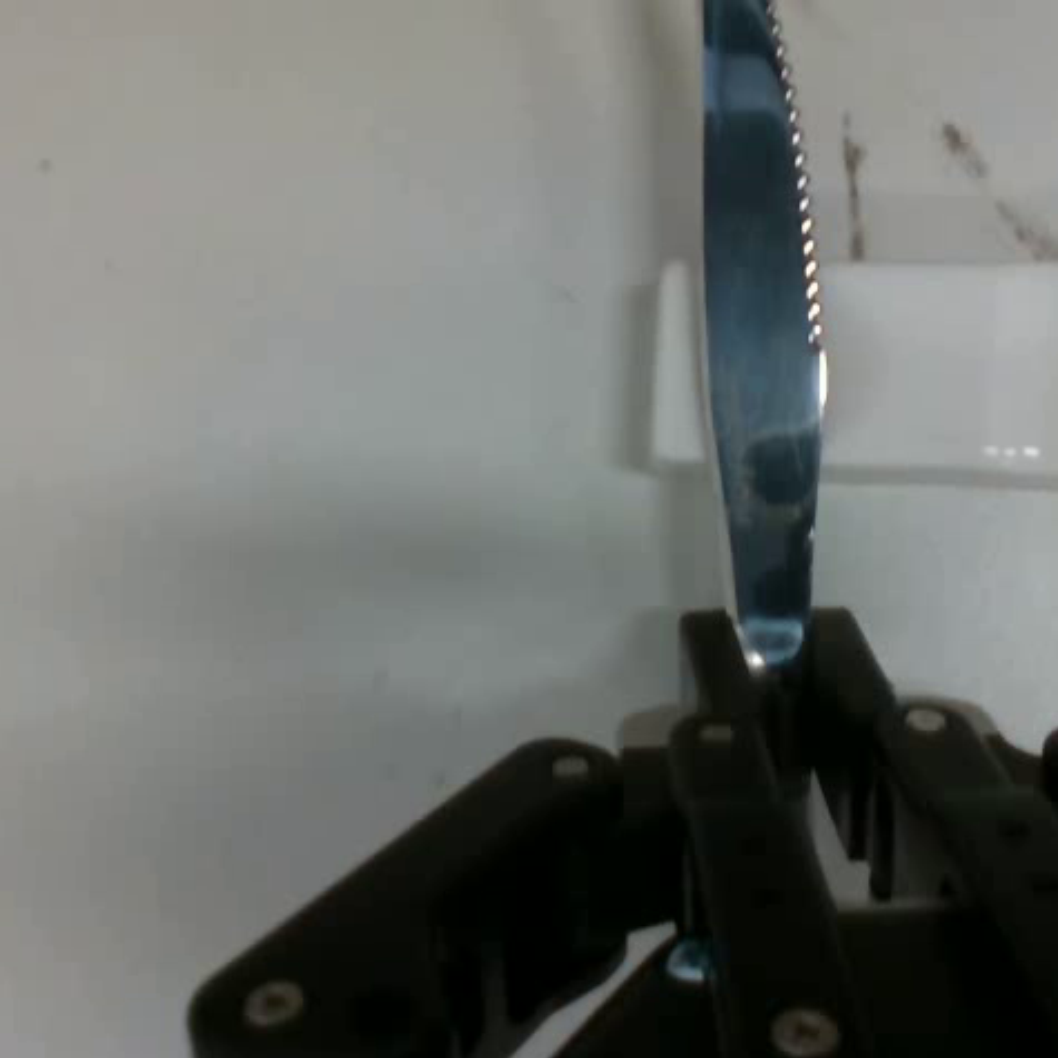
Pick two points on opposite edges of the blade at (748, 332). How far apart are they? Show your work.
Physical size: about 1.5 cm
Edges: (707, 332), (818, 332)
Size in pixels = 818 - 707 = 111 px
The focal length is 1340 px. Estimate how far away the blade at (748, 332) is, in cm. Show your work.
Depth = focal length * physical size / size in pixels = 1340 * 1.5 / 111 = 18.1 cm
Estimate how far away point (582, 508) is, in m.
0.23
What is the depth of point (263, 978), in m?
0.11
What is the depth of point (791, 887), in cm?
11.1
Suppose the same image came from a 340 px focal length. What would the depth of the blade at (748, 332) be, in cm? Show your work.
Depth = focal length * physical size / size in pixels = 340 * 1.5 / 111 = 4.6 cm
